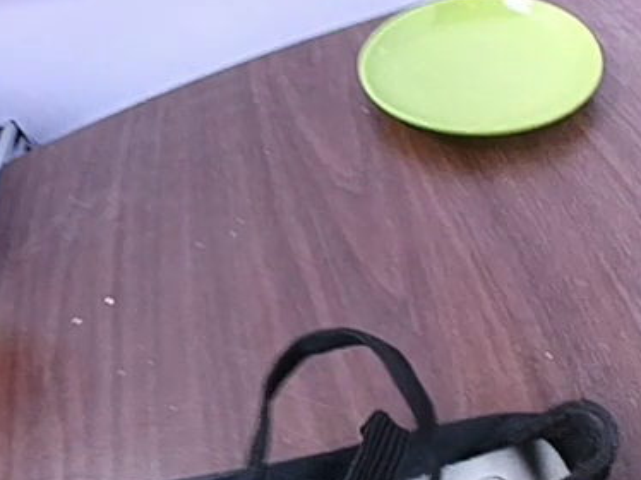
camera-to-spot at pixel (281,328) distance - 0.27 meters.
direct distance the spot at pixel (559,151)–the spot at pixel (587,415) - 0.19 meters.
the spot at pixel (587,415) distance from viewpoint - 0.14 meters.
depth reading for the spot at pixel (77,134) - 0.44 meters.
farther from viewpoint the spot at pixel (559,151) vs the spot at pixel (69,163) - The spot at pixel (69,163).
distance camera to the spot at pixel (475,83) - 0.34 meters.
sensor-to-spot at pixel (55,175) distance - 0.41 meters.
